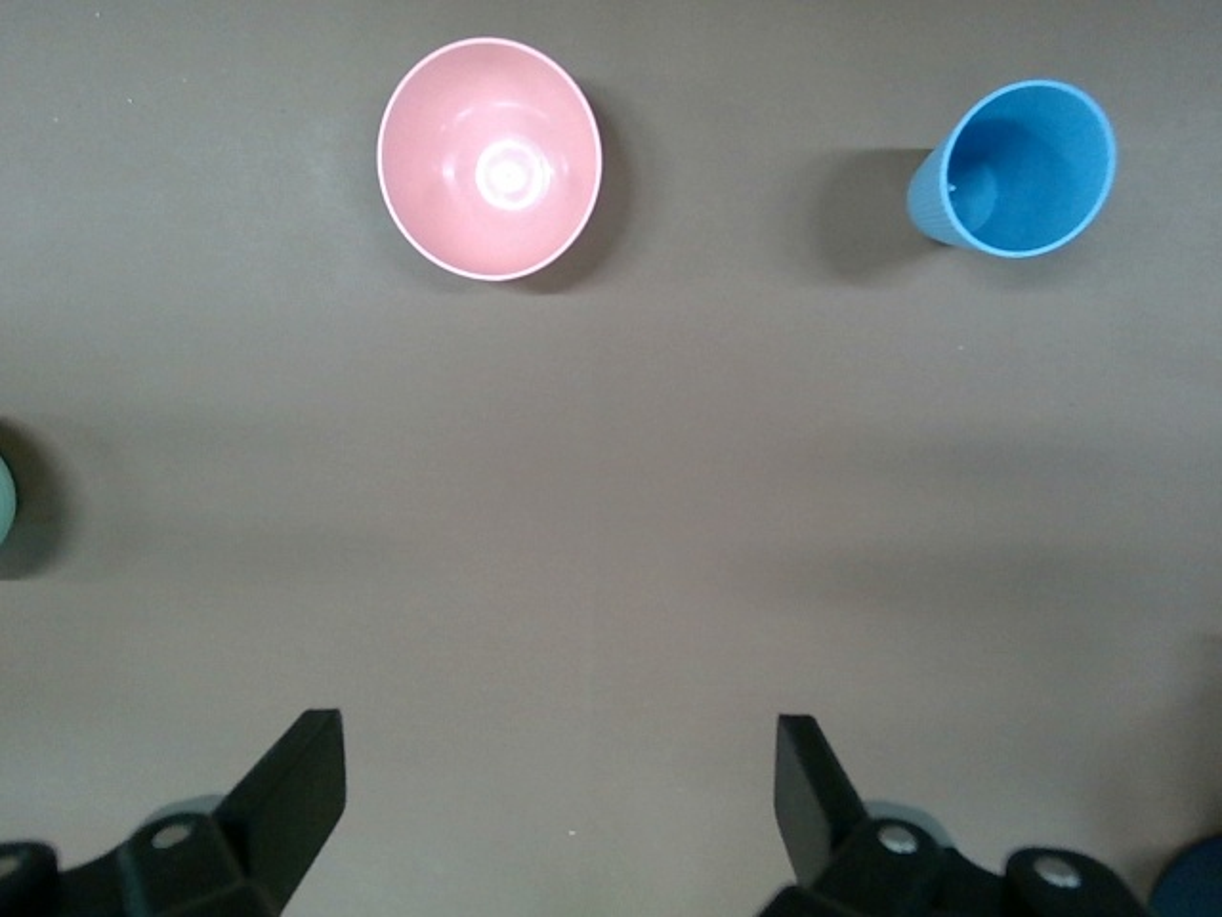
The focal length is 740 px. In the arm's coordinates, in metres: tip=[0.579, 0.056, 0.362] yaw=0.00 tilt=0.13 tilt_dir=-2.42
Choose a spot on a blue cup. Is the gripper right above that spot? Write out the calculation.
Blue cup: at (1016, 180)
Where the gripper would land: (646, 441)
Error right in the picture ≈ 0.221 m
Error up in the picture ≈ 0.164 m
Picture right, in the arm's axes = (cos(yaw), sin(yaw)) = (cos(0.00), sin(0.00)) = (1.000, 0.000)
Picture up, in the arm's axes = (-sin(yaw), cos(yaw)) = (0.000, 1.000)
Move = error right × picture right + error up × picture up = 0.221 × (1.000, 0.000) + 0.164 × (0.000, 1.000) = (0.221, 0.164) m
Goal = tip + move = (0.579, 0.056) + (0.221, 0.164) = (0.800, 0.220) m
Length of the move = √(0.221² + 0.164²) = 0.275 m
Lined up (within 0.02 m)? 0.275 ≥ 0.02, so no
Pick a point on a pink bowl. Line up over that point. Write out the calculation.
Pink bowl: at (489, 151)
Where the gripper would land: (646, 441)
Error right in the picture ≈ -0.099 m
Error up in the picture ≈ 0.192 m
Picture right, in the arm's axes = (cos(yaw), sin(yaw)) = (cos(0.00), sin(0.00)) = (1.000, 0.000)
Picture up, in the arm's axes = (-sin(yaw), cos(yaw)) = (0.000, 1.000)
Move = error right × picture right + error up × picture up = -0.099 × (1.000, 0.000) + 0.192 × (0.000, 1.000) = (-0.099, 0.192) m
Goal = tip + move = (0.579, 0.056) + (-0.099, 0.192) = (0.480, 0.248) m
Length of the move = √((-0.099)² + 0.192²) = 0.216 m
Lined up before the move (within 0.02 m)? 0.216 ≥ 0.02, so no
